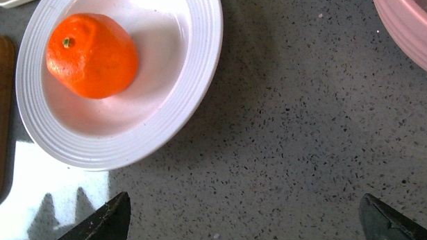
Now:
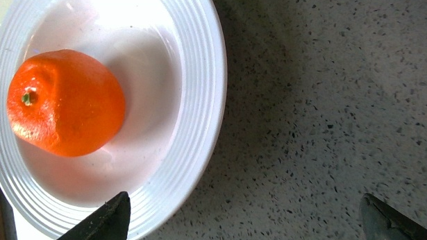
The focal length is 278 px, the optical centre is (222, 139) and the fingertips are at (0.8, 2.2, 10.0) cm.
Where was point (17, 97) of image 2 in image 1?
[58, 40]
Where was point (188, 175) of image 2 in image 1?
[172, 125]
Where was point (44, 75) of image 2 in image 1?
[84, 27]
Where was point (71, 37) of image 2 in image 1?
[106, 8]
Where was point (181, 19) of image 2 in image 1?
[195, 10]
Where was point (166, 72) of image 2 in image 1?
[175, 50]
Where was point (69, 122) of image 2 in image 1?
[95, 66]
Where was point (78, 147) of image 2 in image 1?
[96, 88]
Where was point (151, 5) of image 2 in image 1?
out of view
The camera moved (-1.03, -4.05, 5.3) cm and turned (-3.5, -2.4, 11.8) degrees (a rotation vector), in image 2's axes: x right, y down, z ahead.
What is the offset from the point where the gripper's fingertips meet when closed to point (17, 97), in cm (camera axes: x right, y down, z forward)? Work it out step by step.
Match in image 1: (58, 40)
Lens distortion: small
Corrected for the turn = (58, 40) rotated by (3.5, 2.4, -11.8) degrees = (52, 58)
Parallax in y = 58 - 97 = -39 px
Pixels from centre = 58 - 139 = -81 px
Depth = (focal length * move down - pixels from centre * move ahead) / parallax = (278 * (-4.05) - (-81) * 5.3) / (-39) = (-1125.9 - (-429.3)) / (-39) = -696.6 / (-39) = 17.9 cm
Right of the camera: about -13.4 cm
Down from the camera: about -2.8 cm
Offset = (right, down, depth) - fingertips = (-13.4, -2.8, 17.9) - (0.8, 2.2, 10.0) = (-14.2, -5.0, 7.9) cm
Would closing now pinch that exact spot? no
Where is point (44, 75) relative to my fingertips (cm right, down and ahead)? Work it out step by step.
Match in image 1: (84, 27)
Lens distortion: small
Corrected for the turn = (84, 27) rotated by (3.5, 2.4, -11.8) degrees = (74, 39)
Parallax in y = 39 - 75 = -36 px
Pixels from centre = 39 - 139 = -100 px
Depth = (focal length * move down - pixels from centre * move ahead) / parallax = (278 * (-4.05) - (-100) * 5.3) / (-36) = (-1125.9 - (-530)) / (-36) = -595.9 / (-36) = 16.6 cm
Right of the camera = (x - centre x) * depth / focal length = (44 - 222) * 16.6 / 278 = -10.6 cm
Down from the camera = (y - centre y) * depth / focal length = (75 - 139) * 16.6 / 278 = -3.8 cm
Offset = (right, down, depth) - fingertips = (-10.6, -3.8, 16.6) - (0.8, 2.2, 10.0) = (-11.4, -6.0, 6.6) cm
Would closing now pinch that exact spot? no
